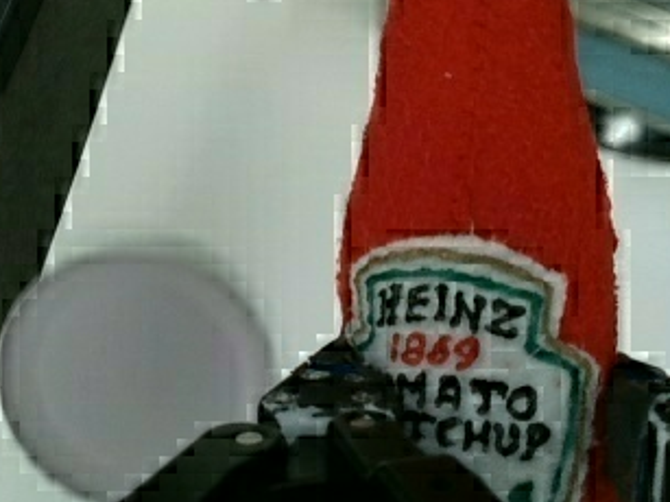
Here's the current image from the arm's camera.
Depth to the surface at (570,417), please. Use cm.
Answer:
around 13.5 cm
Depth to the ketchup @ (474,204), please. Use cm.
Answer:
around 13.2 cm
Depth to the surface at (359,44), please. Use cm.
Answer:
around 52.4 cm
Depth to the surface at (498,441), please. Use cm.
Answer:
around 13.2 cm
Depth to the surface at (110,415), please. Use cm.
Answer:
around 48.6 cm
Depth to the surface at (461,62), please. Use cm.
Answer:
around 13.5 cm
